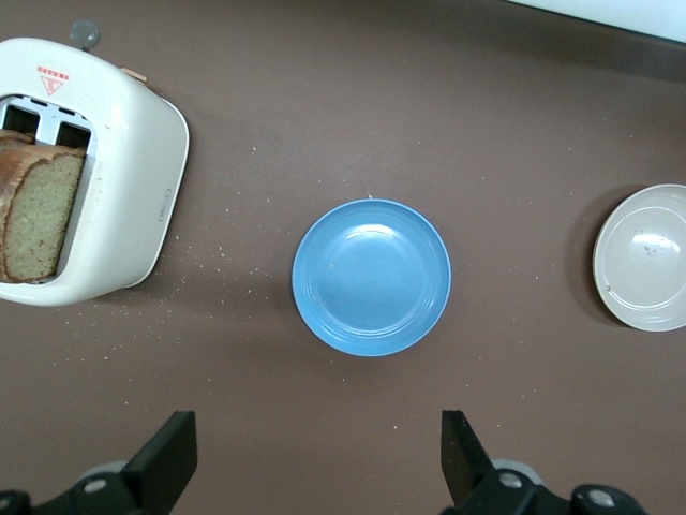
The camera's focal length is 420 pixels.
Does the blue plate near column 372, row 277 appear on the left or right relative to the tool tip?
right
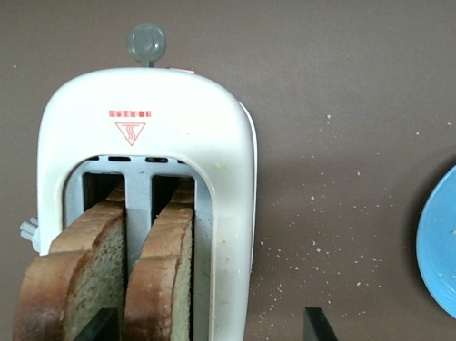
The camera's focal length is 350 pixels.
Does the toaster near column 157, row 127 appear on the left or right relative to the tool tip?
left
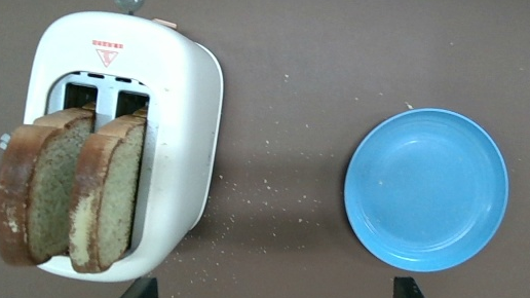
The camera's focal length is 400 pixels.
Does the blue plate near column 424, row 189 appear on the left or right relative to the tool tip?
right
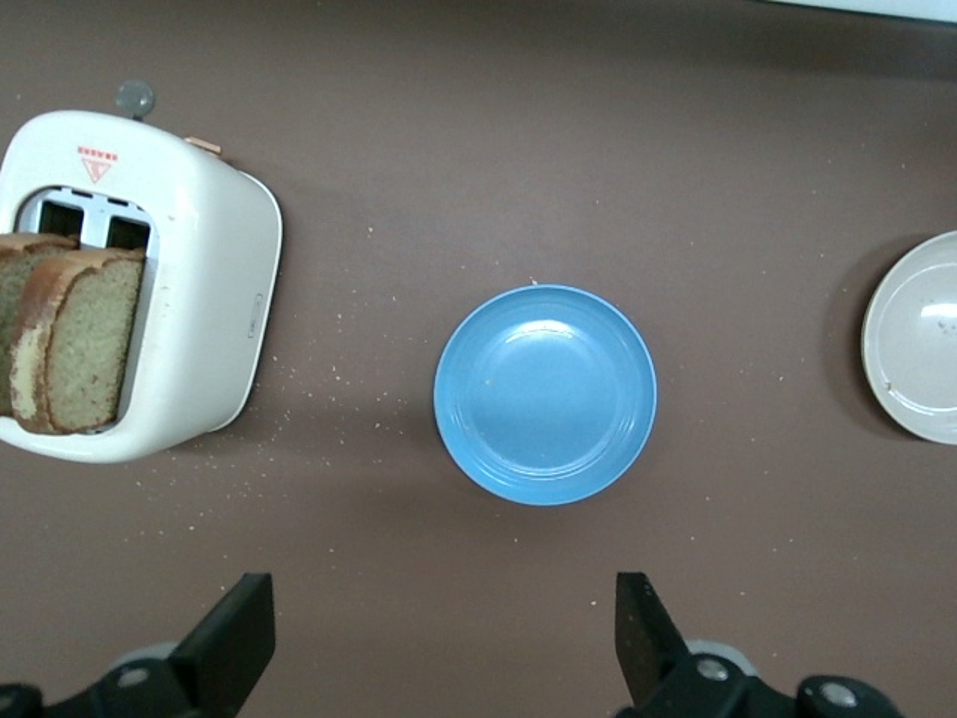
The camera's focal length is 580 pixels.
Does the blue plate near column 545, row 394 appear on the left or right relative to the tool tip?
right
